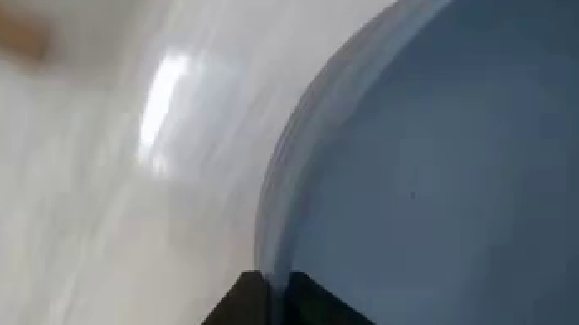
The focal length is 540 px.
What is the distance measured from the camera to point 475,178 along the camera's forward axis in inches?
6.33

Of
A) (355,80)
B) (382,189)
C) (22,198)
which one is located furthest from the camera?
(22,198)

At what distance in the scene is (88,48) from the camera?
9.71 inches

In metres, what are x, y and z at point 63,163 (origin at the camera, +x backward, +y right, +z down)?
(-0.247, -0.108, 0.000)

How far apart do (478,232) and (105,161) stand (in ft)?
0.551

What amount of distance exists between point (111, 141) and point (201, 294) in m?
0.085

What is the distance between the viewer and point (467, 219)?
0.163 metres

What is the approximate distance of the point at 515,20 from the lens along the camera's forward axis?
0.143 m

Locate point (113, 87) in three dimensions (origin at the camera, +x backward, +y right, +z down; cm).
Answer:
(-24.9, -8.3, -3.6)

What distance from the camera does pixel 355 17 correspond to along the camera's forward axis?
0.844 ft

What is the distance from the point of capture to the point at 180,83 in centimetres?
25.2

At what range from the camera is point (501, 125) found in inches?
6.20

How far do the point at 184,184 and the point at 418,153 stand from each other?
0.434 feet

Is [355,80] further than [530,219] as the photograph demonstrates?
No

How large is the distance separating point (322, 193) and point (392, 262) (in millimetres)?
33

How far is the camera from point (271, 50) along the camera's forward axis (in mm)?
255

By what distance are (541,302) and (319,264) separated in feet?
0.245

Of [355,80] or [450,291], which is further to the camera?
[450,291]

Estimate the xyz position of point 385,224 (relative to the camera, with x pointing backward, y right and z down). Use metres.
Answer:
(-0.153, 0.026, 0.018)

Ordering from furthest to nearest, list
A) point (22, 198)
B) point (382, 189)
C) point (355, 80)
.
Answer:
point (22, 198) → point (382, 189) → point (355, 80)

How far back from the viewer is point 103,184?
0.819 ft

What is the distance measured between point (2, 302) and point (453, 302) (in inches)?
8.18
